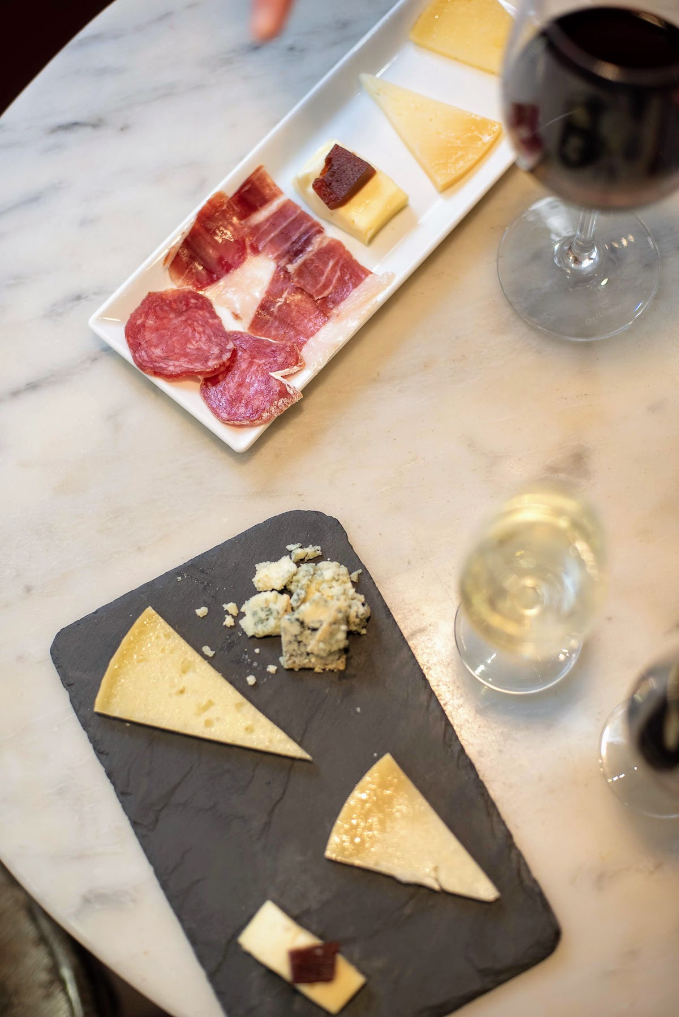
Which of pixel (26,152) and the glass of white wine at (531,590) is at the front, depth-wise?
The glass of white wine at (531,590)

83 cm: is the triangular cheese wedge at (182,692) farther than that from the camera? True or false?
False

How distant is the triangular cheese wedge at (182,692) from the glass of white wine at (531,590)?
15.1 cm

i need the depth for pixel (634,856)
46.2 cm

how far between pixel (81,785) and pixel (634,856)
22.6 cm

